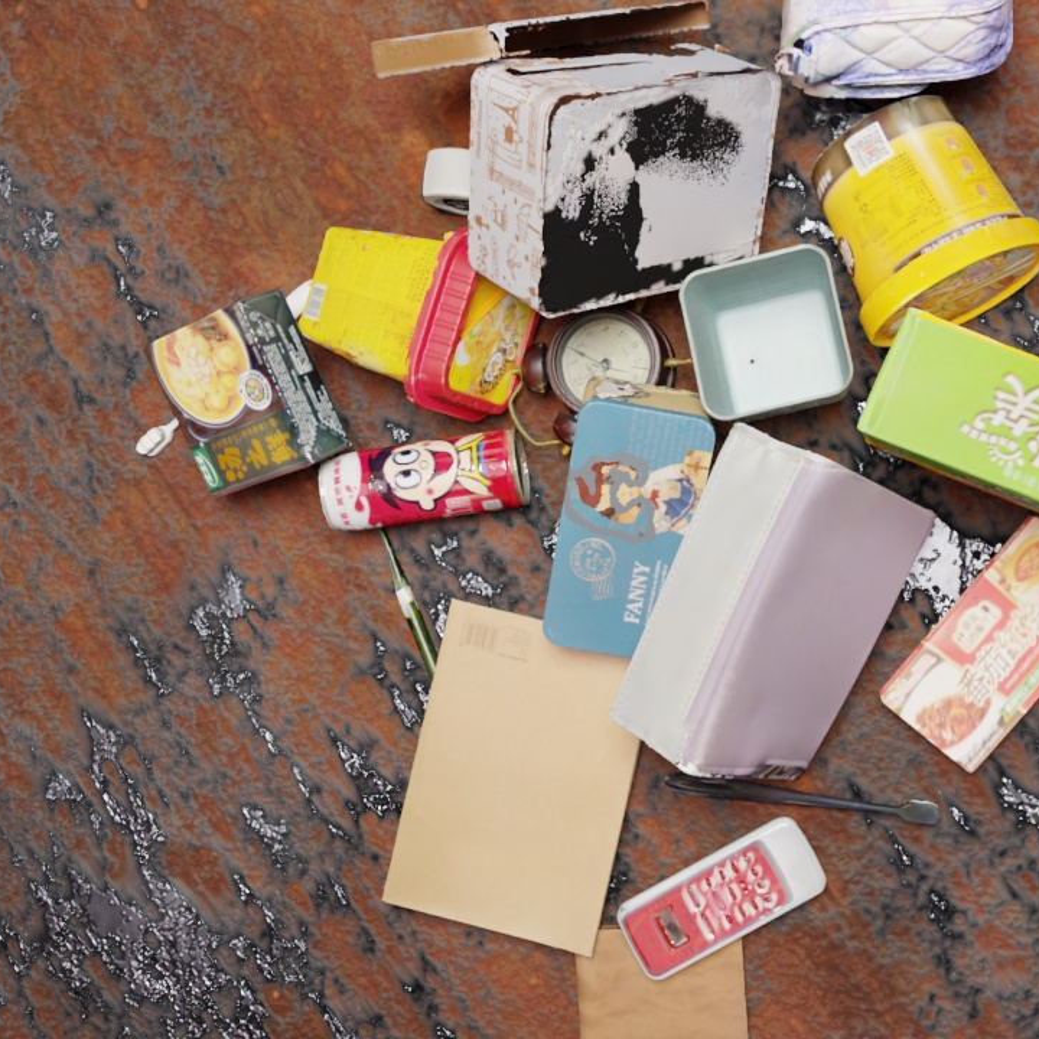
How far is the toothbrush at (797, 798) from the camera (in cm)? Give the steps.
Edges: (665, 779), (940, 814)
Physical size across the line of sight: about 18.2 cm
Size in pixels = sqrt((940 - 665)^2 + (814 - 779)^2) = 277 px
Focal length: about 1320 px
Distance = focal length * physical size / size in pixels = 1320 * 18.2 / 277 = 86.7 cm
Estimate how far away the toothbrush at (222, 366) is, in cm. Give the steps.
Edges: (189, 423), (291, 372)
Physical size across the line of sight: about 8.1 cm
Size in pixels = sqrt((291 - 189)^2 + (423 - 372)^2) = 114 px
Distance = focal length * physical size / size in pixels = 1320 * 8.1 / 114 = 93.8 cm
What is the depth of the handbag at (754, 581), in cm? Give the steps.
Edges: (837, 463), (686, 773)
Physical size across the line of sight: about 21.1 cm
Size in pixels = sqrt((837 - 686)^2 + (773 - 463)^2) = 345 px
Distance = focal length * physical size / size in pixels = 1320 * 21.1 / 345 = 80.7 cm
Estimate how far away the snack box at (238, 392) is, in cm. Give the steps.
Edges: (213, 311), (285, 475)
Physical size across the line of sight: about 11.9 cm
Size in pixels = sqrt((285 - 213)^2 + (475 - 311)^2) = 179 px
Distance = focal length * physical size / size in pixels = 1320 * 11.9 / 179 = 87.8 cm
